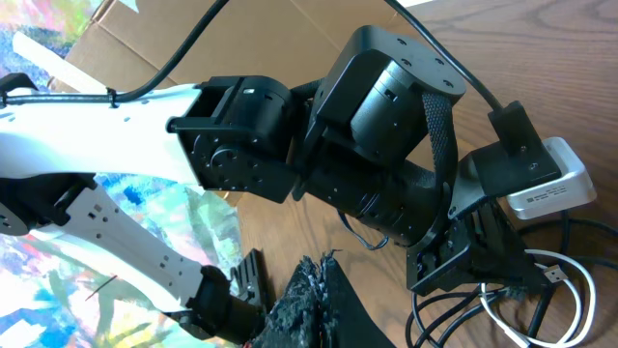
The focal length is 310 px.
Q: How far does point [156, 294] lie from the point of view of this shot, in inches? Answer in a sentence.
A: Along the camera's viewing axis, point [156, 294] is 15.1 in out.
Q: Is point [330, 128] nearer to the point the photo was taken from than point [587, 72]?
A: Yes.
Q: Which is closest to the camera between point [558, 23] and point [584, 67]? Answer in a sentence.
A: For point [558, 23] versus point [584, 67], closer to the camera is point [584, 67].
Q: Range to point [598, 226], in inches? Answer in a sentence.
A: The camera sees point [598, 226] at a depth of 10.3 in.
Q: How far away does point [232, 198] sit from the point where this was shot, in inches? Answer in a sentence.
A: Point [232, 198] lies at roughly 40.2 in from the camera.
